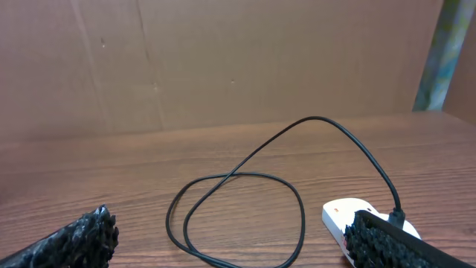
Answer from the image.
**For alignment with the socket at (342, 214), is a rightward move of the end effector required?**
yep

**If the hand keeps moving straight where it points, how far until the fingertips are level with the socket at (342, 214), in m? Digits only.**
0.16

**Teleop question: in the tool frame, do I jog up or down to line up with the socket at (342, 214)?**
down

